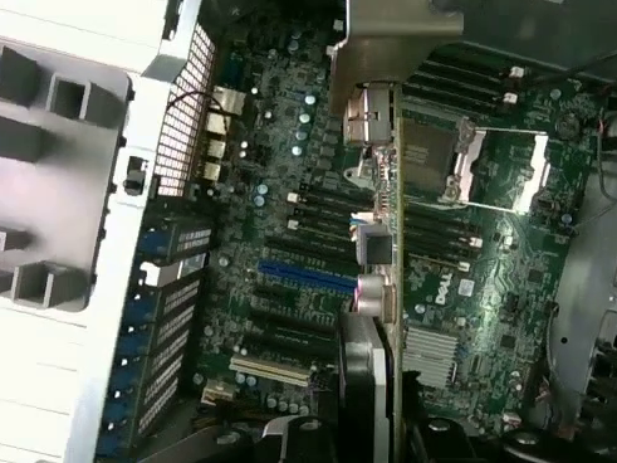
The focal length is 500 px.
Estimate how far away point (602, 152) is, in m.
0.413
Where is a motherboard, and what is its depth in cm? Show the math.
Location: (486, 164)
Edge pixels: (211, 199), (563, 263)
Apparent size = √((563 - 211)² + (263 - 199)²) = 358 px
True size ≈ 29.4 cm
Distance = focal length · true size / apparent size = 500 · 29.4 / 358 = 41.1 cm
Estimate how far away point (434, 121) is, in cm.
39.7
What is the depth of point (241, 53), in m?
0.390
